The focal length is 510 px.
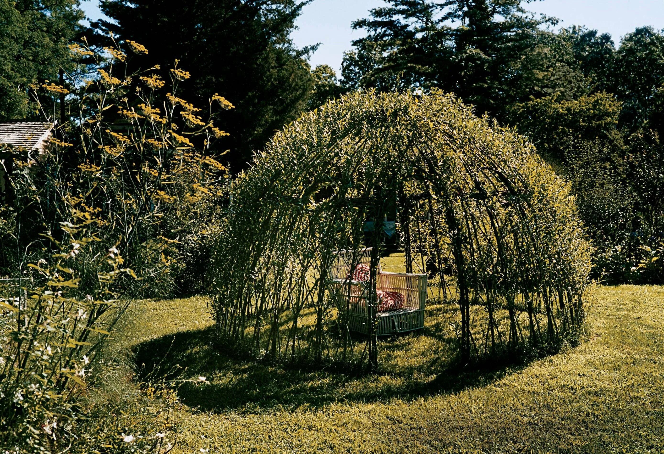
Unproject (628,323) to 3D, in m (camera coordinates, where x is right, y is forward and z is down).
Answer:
(4.61, 7.90, 1.50)

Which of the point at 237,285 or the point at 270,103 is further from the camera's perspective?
the point at 270,103

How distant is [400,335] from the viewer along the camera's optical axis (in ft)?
25.6

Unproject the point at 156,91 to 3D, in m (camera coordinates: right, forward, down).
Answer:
(-6.76, 19.62, -5.22)

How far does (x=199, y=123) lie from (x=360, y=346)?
12.3 feet

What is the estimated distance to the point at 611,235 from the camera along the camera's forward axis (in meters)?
12.7

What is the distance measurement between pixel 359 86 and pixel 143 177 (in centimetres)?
2148

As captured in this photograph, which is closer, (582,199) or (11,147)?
(11,147)

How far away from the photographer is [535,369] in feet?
19.7

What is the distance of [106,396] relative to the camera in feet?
15.6

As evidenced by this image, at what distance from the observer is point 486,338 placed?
6254 millimetres

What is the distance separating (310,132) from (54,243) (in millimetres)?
5392

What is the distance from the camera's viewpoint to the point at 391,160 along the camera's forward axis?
19.4ft

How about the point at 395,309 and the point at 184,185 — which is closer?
the point at 395,309

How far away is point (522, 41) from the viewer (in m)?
23.0

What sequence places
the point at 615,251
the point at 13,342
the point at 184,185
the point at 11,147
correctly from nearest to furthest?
the point at 13,342 < the point at 11,147 < the point at 184,185 < the point at 615,251

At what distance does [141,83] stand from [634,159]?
56.5 feet

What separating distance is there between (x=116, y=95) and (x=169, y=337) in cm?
400

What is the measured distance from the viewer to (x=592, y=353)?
654 centimetres

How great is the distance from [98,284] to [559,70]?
27.6m

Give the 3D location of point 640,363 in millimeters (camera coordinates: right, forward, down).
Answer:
(3771, 6211, 1664)

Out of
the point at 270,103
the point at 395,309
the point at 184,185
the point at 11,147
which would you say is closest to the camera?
the point at 11,147

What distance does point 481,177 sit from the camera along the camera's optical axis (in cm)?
687
